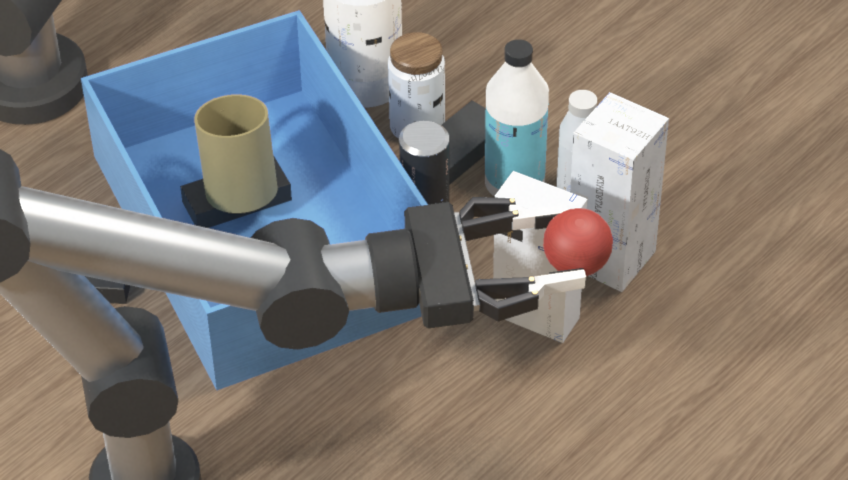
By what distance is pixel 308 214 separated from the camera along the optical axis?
238.1 cm

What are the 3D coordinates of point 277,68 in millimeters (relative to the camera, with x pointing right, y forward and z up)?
(-168, 2475, 197)

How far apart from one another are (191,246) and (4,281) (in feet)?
0.549

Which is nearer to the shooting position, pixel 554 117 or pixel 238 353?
pixel 238 353

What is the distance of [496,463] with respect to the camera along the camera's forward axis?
2.148 metres

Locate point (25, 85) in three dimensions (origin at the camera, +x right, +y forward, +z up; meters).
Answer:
(-0.458, 2.476, 0.177)

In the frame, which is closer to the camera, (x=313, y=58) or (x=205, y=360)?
(x=205, y=360)

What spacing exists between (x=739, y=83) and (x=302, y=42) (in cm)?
51.4

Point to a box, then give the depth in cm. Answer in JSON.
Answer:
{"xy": [622, 181], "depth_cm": 218.6}

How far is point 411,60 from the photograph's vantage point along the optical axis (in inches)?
93.48

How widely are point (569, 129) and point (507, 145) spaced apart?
70 mm

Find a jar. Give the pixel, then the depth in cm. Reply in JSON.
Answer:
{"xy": [416, 81], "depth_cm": 238.1}

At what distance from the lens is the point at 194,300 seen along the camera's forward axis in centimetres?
216.6

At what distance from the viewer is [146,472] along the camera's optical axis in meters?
2.053

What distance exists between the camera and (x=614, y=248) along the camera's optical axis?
7.419 ft

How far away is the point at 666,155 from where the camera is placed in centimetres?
244.2

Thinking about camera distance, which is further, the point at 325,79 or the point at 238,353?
the point at 325,79

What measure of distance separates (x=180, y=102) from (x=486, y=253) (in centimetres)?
39.8

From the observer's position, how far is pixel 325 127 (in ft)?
8.116
